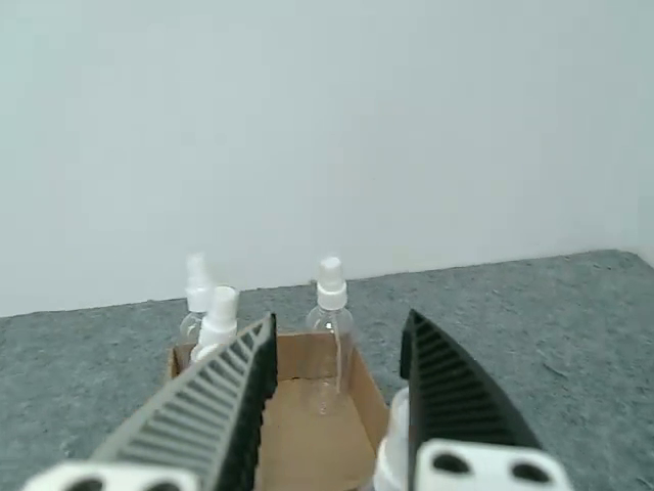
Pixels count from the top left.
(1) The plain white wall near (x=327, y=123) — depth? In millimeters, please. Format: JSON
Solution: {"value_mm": 509}
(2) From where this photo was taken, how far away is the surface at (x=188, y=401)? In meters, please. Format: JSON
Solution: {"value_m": 0.091}
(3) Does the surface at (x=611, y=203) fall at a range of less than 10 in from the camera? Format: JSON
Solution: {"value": false}
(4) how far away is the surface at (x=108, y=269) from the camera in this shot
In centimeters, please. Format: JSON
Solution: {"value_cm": 49.8}
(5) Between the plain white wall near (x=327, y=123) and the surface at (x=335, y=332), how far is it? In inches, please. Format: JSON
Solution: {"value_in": 9.7}
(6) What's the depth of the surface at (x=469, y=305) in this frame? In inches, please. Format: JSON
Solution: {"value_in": 23.1}
